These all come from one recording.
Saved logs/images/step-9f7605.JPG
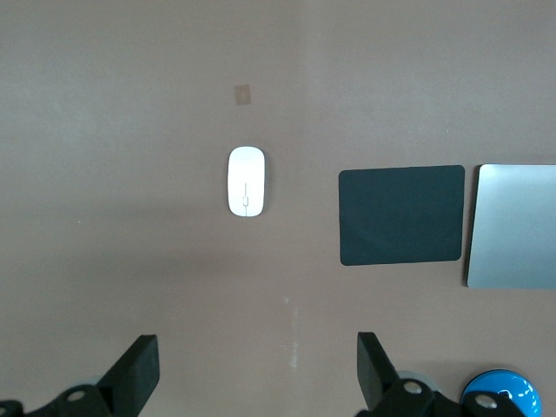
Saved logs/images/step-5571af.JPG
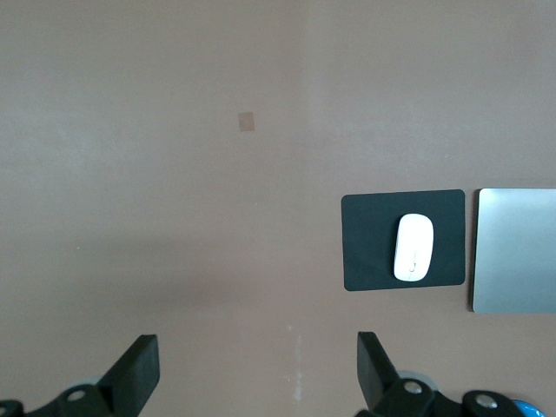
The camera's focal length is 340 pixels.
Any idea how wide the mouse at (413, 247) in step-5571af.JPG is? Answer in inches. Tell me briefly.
2.4 in
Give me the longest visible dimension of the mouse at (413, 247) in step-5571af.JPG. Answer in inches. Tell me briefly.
close to 4.4 in
